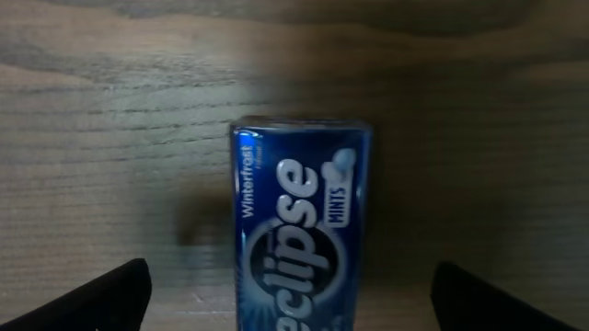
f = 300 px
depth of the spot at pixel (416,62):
9.5 cm.
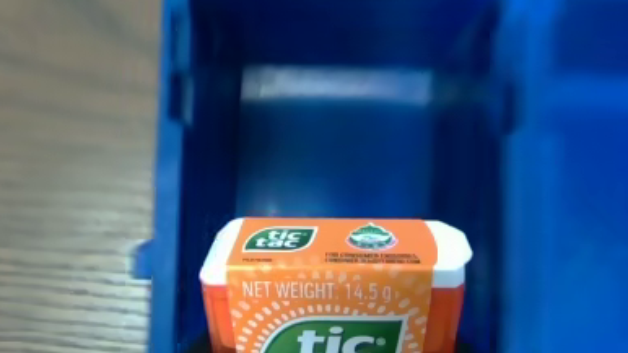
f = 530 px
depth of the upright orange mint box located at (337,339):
7.1 cm.
